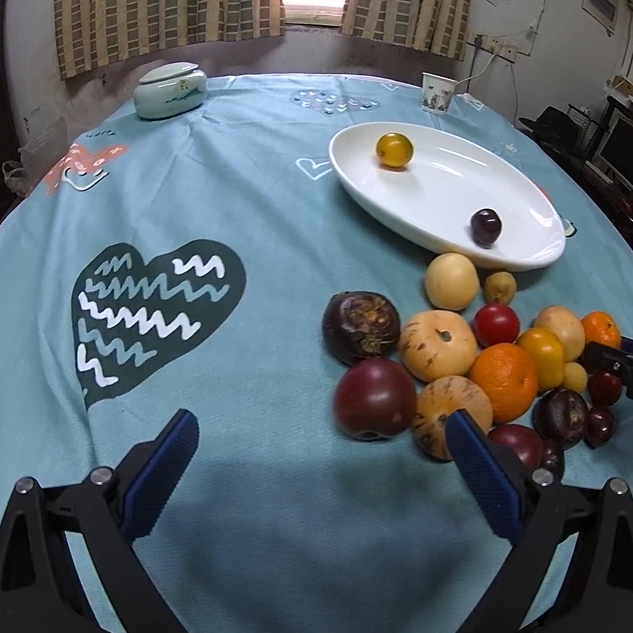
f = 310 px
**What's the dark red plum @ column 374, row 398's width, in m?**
0.039 m

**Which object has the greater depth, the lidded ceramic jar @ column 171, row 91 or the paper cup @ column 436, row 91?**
the paper cup

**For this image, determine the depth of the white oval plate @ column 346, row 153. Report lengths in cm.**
28.0 cm

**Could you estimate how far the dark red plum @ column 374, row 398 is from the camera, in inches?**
5.2 in

